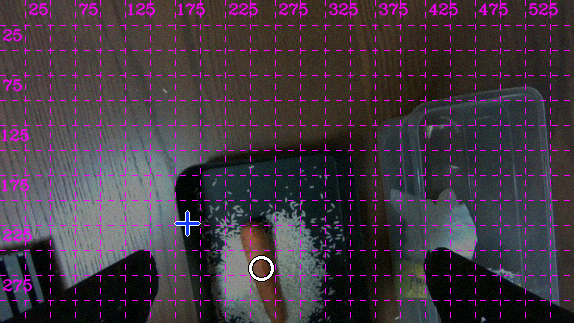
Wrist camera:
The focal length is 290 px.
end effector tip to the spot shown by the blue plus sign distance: 0.253 metres
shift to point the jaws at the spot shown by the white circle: Left 0.030 metres and down 0.175 metres
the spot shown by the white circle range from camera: 0.322 metres
